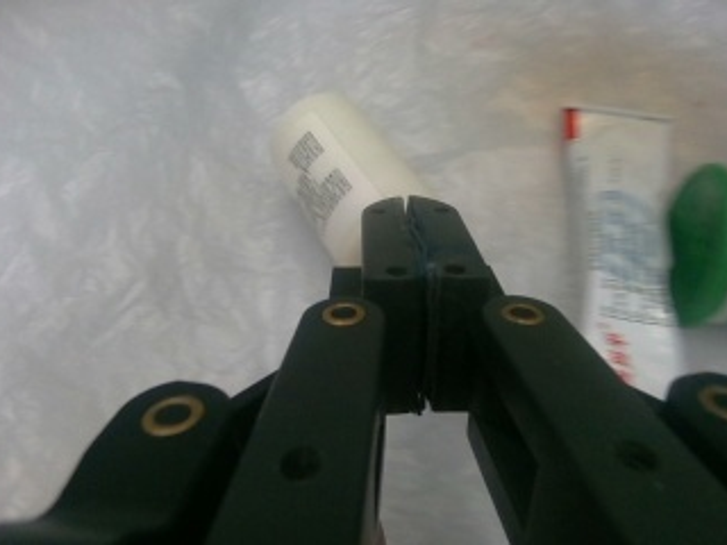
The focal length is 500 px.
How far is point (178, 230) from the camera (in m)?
0.142
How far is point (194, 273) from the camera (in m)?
0.135
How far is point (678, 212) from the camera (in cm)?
12.3
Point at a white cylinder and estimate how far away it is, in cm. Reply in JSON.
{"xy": [341, 166], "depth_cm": 12.0}
